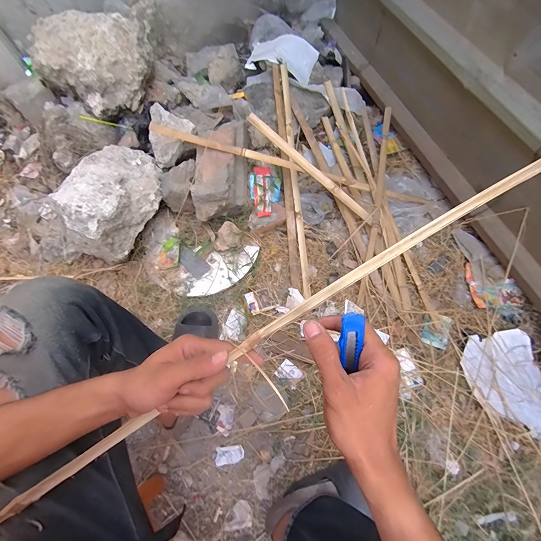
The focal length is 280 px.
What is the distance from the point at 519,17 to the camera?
60.6cm

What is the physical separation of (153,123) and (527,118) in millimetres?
982

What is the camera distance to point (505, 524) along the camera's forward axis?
0.589 m

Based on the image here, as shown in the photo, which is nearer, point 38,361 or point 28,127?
point 38,361

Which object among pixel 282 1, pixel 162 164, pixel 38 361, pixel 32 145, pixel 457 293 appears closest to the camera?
pixel 38 361

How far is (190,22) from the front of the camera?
1.126 meters

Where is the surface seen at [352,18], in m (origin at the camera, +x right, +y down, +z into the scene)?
(0.325, -0.995, 1.118)

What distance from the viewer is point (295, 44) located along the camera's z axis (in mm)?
1141

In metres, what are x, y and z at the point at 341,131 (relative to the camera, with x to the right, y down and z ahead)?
(0.250, -0.489, 0.998)

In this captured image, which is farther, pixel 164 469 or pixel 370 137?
pixel 370 137

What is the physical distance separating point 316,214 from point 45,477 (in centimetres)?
84.9

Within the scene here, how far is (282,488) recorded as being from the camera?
675 millimetres

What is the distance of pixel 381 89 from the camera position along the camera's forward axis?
103.0cm

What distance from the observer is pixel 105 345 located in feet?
1.346

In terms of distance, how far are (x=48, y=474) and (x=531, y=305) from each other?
1.093 meters

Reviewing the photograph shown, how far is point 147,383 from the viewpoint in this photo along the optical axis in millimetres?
277

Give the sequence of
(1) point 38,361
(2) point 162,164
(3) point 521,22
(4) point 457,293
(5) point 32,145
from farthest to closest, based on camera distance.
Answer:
(5) point 32,145, (2) point 162,164, (4) point 457,293, (3) point 521,22, (1) point 38,361

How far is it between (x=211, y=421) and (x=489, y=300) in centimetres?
83.2

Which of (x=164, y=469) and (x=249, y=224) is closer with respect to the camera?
(x=164, y=469)

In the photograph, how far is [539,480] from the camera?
62.7 cm

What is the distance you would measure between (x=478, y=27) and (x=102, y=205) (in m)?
1.025

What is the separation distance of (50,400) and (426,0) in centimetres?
121.1

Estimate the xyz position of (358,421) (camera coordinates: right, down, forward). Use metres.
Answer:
(0.072, 0.124, 0.232)
